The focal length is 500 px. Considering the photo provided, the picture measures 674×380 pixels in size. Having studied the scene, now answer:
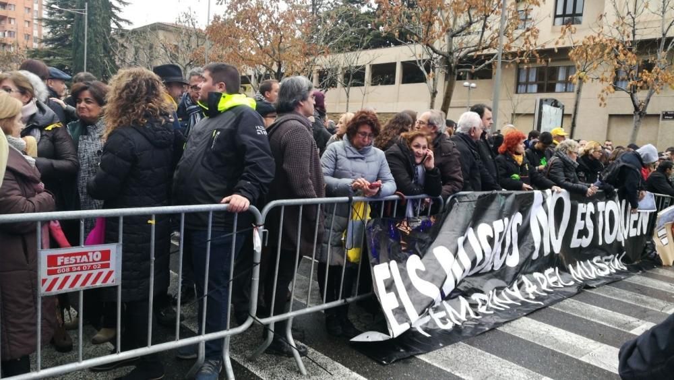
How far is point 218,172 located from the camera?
3314 mm

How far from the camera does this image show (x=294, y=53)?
20422 millimetres

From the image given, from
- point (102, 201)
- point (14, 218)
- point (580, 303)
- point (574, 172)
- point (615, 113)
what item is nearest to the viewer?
point (14, 218)

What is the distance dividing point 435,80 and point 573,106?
13.7 meters

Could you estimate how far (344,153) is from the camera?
4254 mm

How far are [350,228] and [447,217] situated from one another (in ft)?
3.52

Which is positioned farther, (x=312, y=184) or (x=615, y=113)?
(x=615, y=113)

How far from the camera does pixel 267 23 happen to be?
63.7ft

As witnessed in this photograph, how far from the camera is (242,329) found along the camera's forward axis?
3.37 m

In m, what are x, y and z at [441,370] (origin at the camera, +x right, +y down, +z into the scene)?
(0.78, 1.35, 3.72)

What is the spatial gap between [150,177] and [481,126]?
381cm

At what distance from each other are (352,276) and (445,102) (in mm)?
13262

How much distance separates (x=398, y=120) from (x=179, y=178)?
258 cm

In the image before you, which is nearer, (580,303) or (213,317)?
(213,317)

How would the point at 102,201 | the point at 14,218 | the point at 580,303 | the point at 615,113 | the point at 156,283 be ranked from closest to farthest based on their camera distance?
the point at 14,218, the point at 156,283, the point at 102,201, the point at 580,303, the point at 615,113

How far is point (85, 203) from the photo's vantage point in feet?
12.4

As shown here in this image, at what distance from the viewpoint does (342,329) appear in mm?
4312

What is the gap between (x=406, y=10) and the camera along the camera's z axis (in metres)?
17.8

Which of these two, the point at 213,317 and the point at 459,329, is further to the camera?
the point at 459,329

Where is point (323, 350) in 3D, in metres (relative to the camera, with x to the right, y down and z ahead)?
(-0.11, 1.29, 3.98)

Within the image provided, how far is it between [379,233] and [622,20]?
2205cm

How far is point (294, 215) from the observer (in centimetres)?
375

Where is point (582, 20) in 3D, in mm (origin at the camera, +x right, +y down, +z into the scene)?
(15266, -10533, 30922)
